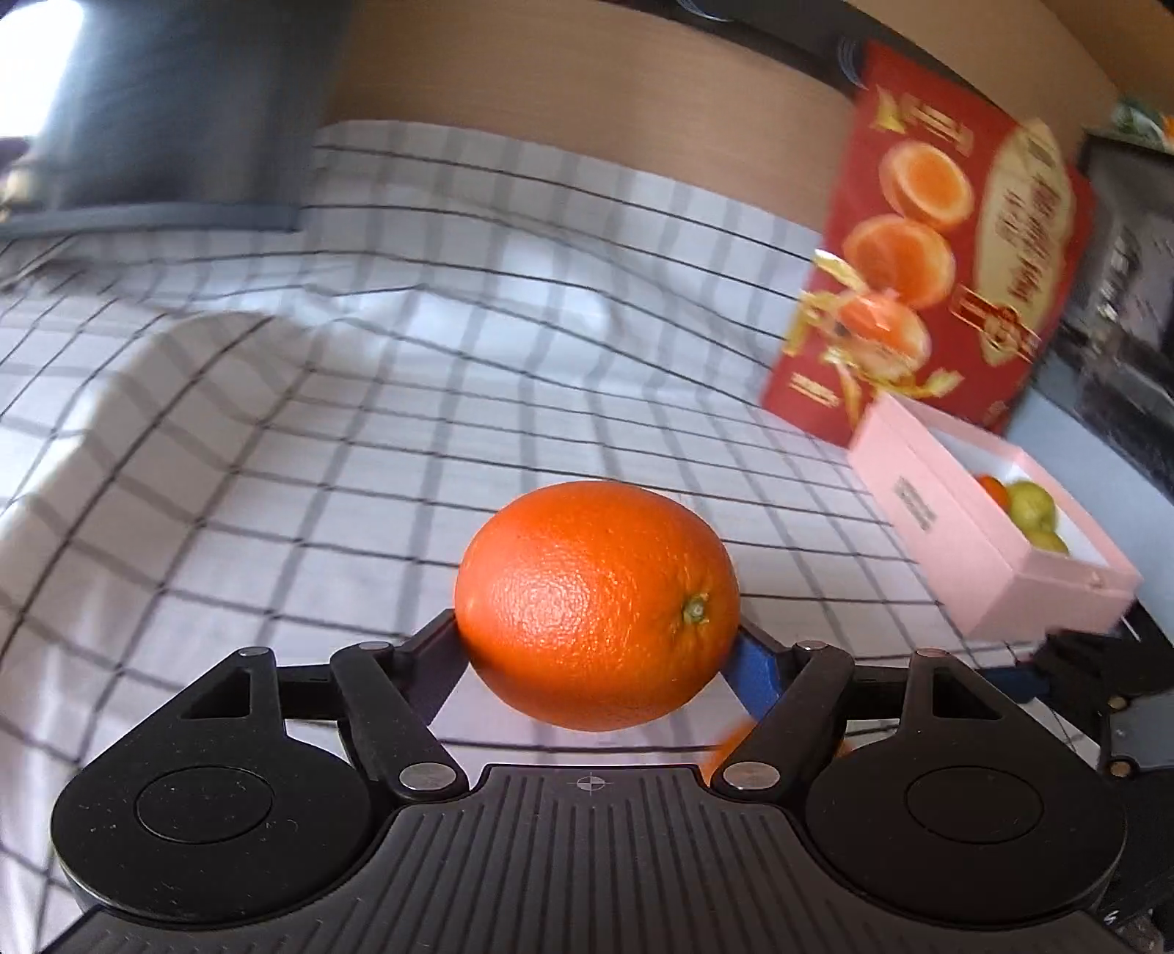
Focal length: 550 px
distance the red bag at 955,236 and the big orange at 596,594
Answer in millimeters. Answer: 430
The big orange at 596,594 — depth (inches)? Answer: 4.2
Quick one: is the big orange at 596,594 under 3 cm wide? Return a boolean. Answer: False
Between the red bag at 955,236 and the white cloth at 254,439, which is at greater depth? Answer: red bag
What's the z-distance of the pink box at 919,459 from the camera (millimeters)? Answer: 324
